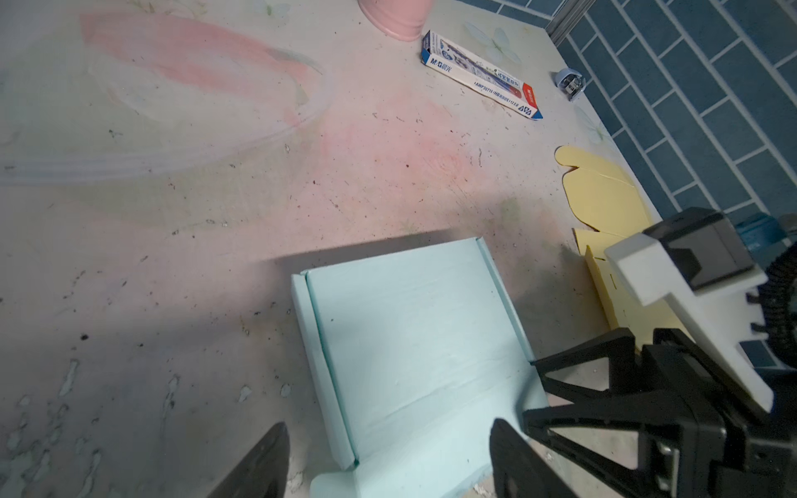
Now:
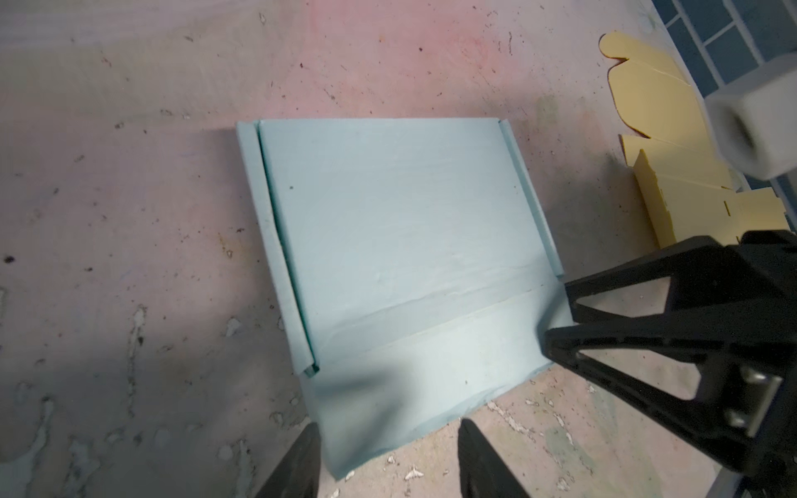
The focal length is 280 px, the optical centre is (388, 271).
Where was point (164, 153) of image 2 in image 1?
[205, 253]
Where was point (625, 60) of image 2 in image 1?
[577, 168]
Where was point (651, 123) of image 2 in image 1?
[601, 219]
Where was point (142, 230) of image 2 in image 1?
[182, 314]
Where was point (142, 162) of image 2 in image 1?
[189, 260]
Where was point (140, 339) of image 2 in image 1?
[172, 403]
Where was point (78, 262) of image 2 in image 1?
[134, 339]
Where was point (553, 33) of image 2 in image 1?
[515, 148]
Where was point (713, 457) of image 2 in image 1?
moved
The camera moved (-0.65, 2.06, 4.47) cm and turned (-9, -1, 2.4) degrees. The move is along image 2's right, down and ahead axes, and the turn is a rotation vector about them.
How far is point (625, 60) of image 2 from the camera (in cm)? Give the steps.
In image 1: (577, 168)
Lens distortion: small, but non-square pixels can throw off triangulation
Estimated depth ≈ 35.3 cm
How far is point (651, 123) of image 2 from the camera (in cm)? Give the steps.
In image 1: (601, 219)
Lens distortion: small, but non-square pixels can throw off triangulation
Estimated depth ≈ 33.4 cm
